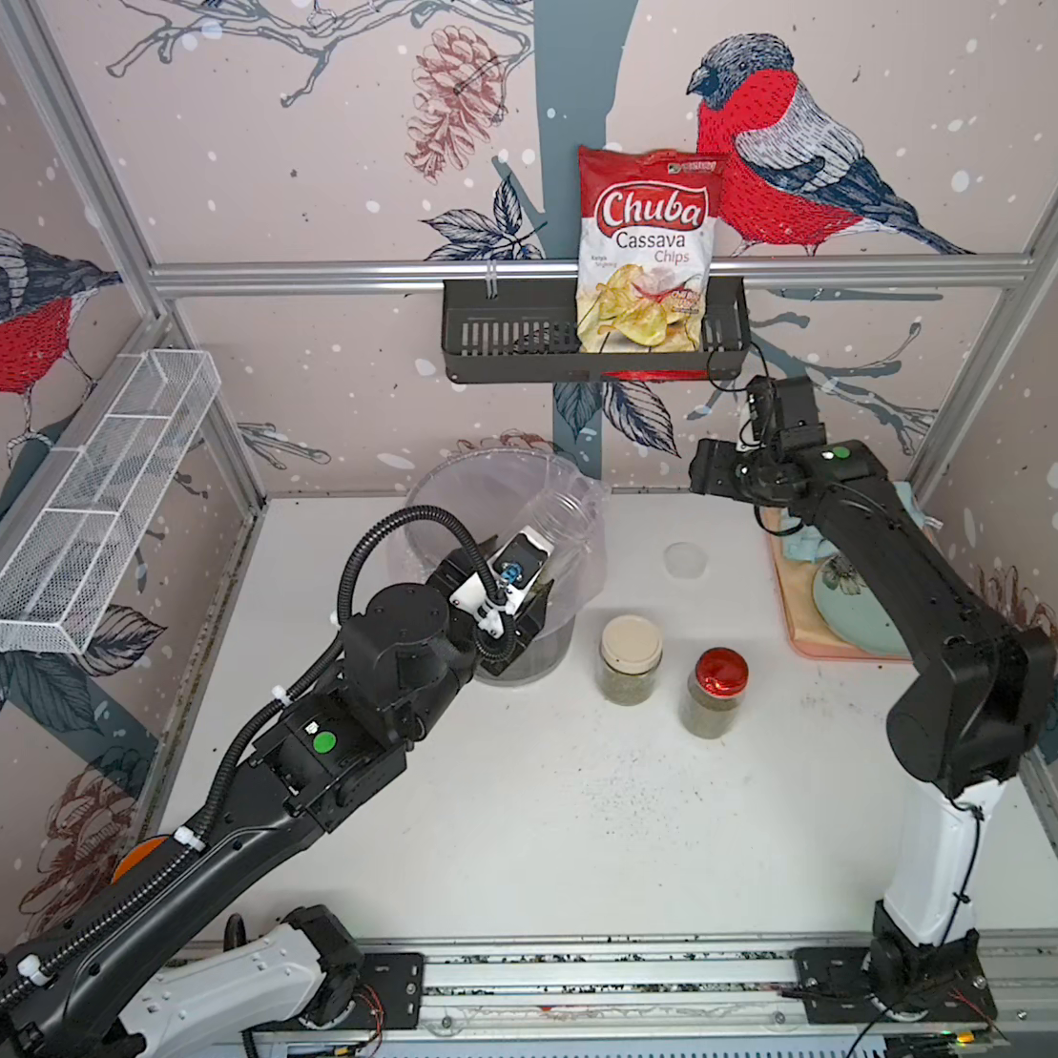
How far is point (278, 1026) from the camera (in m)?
0.720
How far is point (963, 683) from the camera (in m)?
0.506
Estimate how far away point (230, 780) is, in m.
0.461
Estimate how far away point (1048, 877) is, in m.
0.829
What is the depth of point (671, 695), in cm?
97.9
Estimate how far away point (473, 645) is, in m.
0.564
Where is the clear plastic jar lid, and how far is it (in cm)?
(683, 560), 115.4 cm
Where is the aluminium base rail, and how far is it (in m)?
(472, 984), 0.762 m
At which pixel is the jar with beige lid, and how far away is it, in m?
(630, 644), 0.910 m
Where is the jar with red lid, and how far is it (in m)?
(718, 674), 0.855 m
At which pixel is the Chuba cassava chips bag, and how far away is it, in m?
(647, 216), 0.858 m
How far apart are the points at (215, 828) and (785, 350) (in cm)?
100.5
